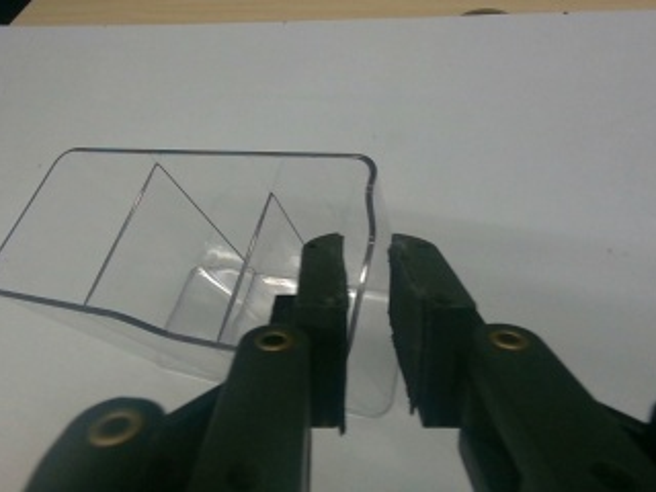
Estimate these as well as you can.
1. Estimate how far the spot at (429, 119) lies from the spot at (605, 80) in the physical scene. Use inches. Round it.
4 inches.
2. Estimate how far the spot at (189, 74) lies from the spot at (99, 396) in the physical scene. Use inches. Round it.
10 inches.
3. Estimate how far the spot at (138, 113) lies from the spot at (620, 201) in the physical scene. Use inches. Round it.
13 inches.
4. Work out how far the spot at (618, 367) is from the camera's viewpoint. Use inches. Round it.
7 inches.
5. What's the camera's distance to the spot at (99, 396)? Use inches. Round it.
9 inches.
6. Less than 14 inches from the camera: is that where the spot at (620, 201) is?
Yes.
